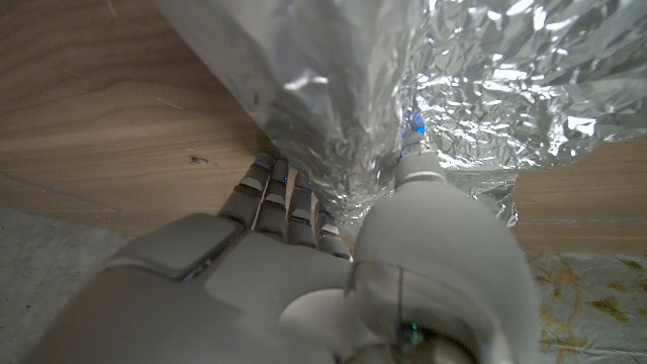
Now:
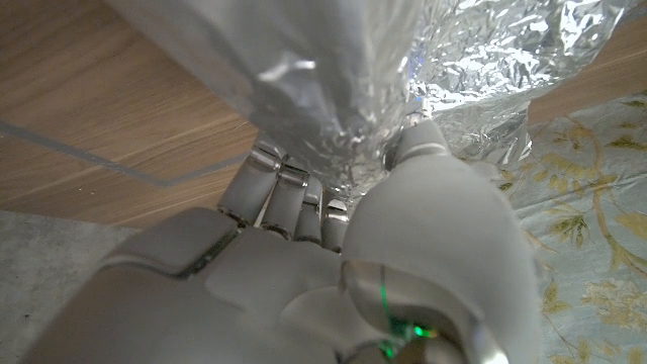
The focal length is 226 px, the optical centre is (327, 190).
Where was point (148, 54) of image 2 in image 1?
[169, 220]
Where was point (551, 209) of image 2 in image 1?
out of view
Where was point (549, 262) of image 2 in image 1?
out of view
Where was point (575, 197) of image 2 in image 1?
out of view
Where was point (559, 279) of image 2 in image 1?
out of view
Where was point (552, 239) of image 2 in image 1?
out of view
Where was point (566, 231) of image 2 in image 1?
out of view
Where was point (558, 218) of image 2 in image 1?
out of view
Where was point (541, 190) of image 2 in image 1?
out of view
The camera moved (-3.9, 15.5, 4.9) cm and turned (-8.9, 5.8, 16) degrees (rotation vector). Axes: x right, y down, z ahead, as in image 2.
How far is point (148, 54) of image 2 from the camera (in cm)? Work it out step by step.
Match in image 1: (169, 220)
Lens distortion: small, but non-square pixels can throw off triangulation
Estimated depth ≈ 19.7 cm
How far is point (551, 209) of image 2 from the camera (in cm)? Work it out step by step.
Match in image 1: out of view, so can't triangulate
Estimated depth ≈ 43.2 cm
